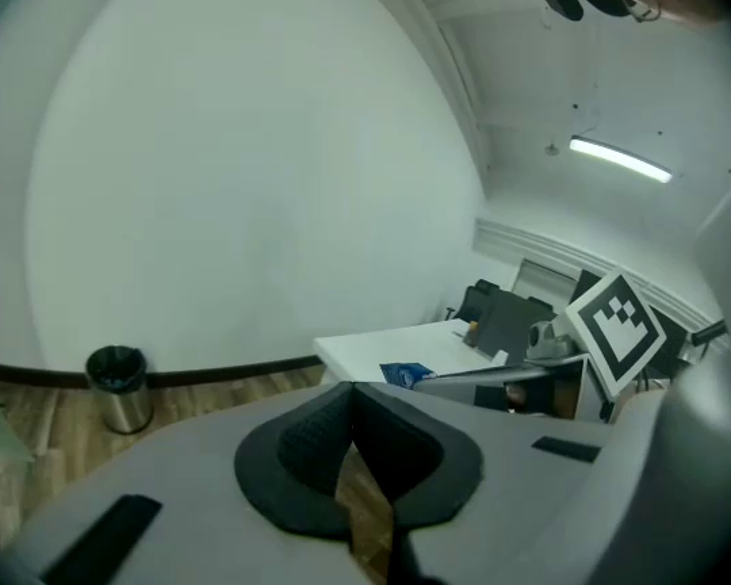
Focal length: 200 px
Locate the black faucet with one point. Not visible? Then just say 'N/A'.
N/A
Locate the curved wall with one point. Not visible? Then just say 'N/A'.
255,180
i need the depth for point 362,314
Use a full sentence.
The distance from the camera to point 362,314 is 1.66 metres.
